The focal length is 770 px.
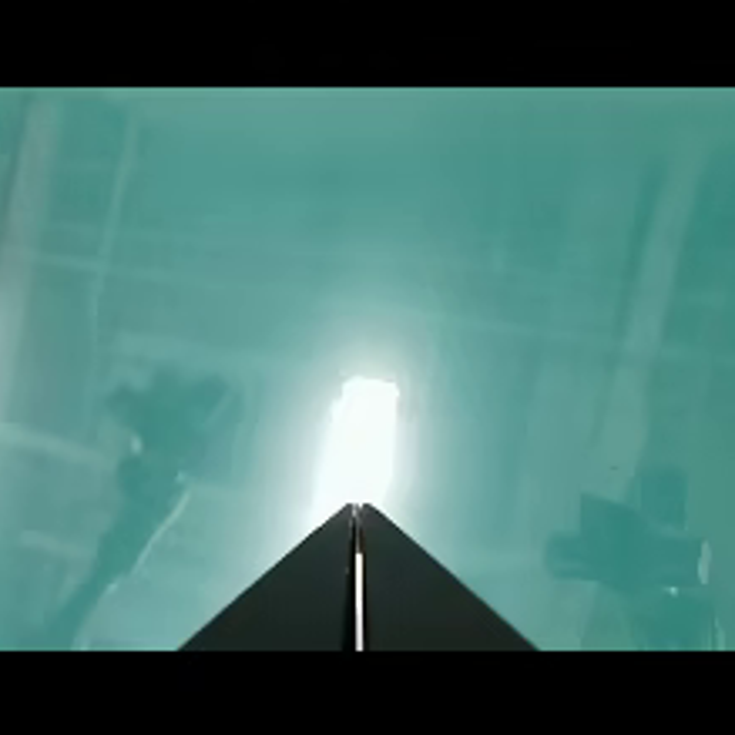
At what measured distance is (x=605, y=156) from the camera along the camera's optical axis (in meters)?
0.405

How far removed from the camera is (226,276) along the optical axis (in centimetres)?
45.9

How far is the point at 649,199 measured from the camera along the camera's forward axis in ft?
1.296

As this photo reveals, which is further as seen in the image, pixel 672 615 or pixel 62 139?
pixel 62 139

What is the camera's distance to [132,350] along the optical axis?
1.548 feet

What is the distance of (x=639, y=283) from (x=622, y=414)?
6.5 cm

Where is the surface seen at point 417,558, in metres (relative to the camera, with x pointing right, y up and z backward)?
(0.009, -0.033, -0.133)

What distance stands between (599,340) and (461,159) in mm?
123

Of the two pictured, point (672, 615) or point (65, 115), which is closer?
point (672, 615)

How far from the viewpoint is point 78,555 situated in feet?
1.484

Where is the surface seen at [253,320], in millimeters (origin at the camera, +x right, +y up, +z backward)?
(-67, 28, -452)

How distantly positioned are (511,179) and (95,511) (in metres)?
0.308

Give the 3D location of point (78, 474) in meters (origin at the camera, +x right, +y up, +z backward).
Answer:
(-0.178, -0.066, -0.461)

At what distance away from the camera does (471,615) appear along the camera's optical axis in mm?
111

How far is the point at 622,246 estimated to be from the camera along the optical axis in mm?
396

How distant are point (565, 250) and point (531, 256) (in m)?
0.017

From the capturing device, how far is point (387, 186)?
0.439 metres

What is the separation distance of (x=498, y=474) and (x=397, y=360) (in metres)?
0.081

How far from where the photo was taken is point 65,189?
50.8 centimetres

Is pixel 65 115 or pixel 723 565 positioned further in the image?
pixel 65 115

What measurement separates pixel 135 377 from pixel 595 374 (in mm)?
267
